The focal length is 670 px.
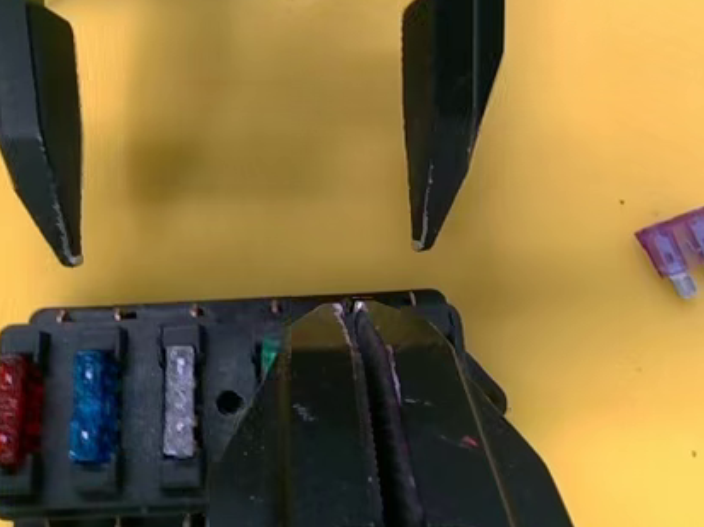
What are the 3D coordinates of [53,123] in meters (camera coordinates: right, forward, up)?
(-0.058, 0.124, 0.027)

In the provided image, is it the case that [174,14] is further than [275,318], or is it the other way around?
[174,14]

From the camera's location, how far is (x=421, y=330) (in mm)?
85

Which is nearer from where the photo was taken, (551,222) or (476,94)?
(476,94)

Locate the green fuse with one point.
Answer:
[268,359]

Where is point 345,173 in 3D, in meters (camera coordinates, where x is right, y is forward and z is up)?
(-0.002, 0.166, 0.022)

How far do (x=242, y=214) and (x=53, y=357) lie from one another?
57 millimetres

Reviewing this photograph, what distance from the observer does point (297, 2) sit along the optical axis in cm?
18.1

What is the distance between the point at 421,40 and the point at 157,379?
8.3 centimetres

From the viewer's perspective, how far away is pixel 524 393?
15.1cm

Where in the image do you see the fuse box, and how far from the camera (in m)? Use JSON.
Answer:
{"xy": [135, 422], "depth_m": 0.118}

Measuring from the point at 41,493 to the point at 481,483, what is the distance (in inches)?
3.40

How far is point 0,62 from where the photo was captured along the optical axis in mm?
117

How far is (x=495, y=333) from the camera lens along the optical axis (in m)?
0.155

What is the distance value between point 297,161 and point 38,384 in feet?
0.265

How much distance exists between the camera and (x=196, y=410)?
11.7 centimetres

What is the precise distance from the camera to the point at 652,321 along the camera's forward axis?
0.521ft

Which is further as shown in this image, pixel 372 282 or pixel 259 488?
pixel 372 282

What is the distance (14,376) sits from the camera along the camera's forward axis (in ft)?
0.376
